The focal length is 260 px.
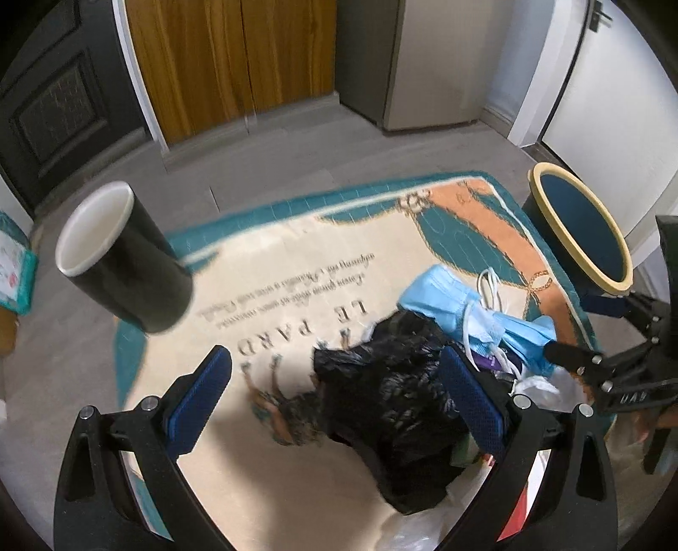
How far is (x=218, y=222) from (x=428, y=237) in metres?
0.220

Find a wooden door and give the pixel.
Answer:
(229, 59)

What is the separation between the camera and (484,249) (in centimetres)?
25.1

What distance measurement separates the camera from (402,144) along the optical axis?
736mm

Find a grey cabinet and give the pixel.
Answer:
[428, 59]

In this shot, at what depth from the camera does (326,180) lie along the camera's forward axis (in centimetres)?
63.1

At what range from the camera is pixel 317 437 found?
165 millimetres

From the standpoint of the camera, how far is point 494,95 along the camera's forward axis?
2.584 feet

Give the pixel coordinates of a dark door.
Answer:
[51, 101]

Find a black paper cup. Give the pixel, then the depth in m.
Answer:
[123, 263], 0.126 m

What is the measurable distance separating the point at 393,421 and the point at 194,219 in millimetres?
623

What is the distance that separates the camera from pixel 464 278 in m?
0.234

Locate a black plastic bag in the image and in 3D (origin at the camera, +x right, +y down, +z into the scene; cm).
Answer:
[390, 399], at (2.9, 6.4, 12.6)

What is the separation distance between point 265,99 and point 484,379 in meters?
0.876

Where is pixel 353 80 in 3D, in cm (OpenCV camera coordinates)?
(6.0, -66.9, 69.8)

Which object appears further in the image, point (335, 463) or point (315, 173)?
point (315, 173)

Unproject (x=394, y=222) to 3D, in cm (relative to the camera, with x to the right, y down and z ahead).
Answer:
(6.1, -5.8, 26.3)

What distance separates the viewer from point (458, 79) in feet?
2.056

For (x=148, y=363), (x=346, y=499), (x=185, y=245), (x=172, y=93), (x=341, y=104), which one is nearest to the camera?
(x=346, y=499)

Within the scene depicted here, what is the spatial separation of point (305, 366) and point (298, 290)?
0.066 meters

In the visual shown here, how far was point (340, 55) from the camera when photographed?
660mm

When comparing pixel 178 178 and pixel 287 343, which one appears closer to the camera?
pixel 287 343
